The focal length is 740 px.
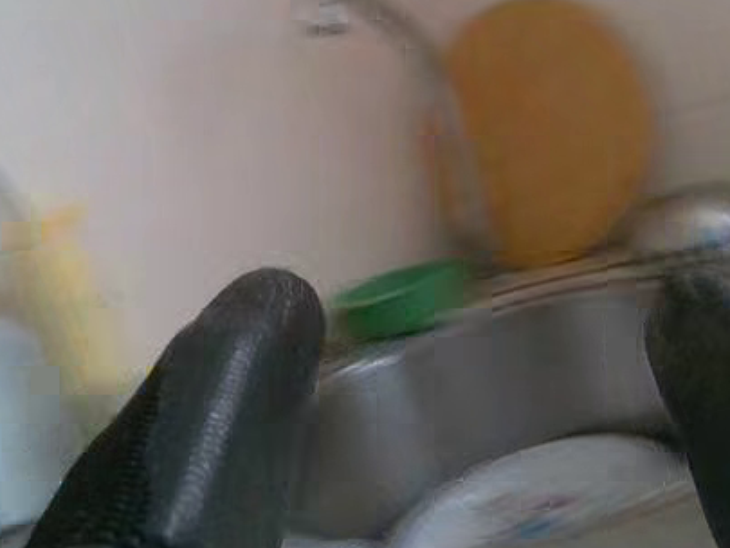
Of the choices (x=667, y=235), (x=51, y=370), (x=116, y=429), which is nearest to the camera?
(x=116, y=429)

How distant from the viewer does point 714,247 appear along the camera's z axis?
24.74 inches

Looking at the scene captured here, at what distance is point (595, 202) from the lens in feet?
2.59

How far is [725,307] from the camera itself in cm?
8.3

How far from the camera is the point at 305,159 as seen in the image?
2.579 feet

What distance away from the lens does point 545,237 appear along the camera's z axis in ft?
2.72

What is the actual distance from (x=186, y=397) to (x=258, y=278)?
2.8 cm

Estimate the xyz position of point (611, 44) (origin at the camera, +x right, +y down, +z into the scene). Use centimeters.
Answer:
(26.8, -25.0, 76.7)

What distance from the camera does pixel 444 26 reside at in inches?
35.10

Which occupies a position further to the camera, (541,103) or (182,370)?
(541,103)

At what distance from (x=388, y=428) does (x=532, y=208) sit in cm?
33.8

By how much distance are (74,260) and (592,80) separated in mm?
549

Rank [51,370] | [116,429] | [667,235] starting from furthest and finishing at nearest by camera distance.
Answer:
1. [667,235]
2. [51,370]
3. [116,429]

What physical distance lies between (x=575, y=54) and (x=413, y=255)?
0.956ft

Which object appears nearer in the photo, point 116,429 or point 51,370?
point 116,429

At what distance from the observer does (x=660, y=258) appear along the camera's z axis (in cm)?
67.4

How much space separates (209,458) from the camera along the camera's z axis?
6.6 centimetres

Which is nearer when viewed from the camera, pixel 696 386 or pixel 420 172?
pixel 696 386

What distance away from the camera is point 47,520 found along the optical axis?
0.07m

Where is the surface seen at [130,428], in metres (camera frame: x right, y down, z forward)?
(-0.020, 0.013, 0.069)

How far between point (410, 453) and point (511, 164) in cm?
37.6

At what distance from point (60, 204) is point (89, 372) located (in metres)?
0.14

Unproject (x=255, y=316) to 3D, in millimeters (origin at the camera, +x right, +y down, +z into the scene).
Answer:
(-12, 5, 84)
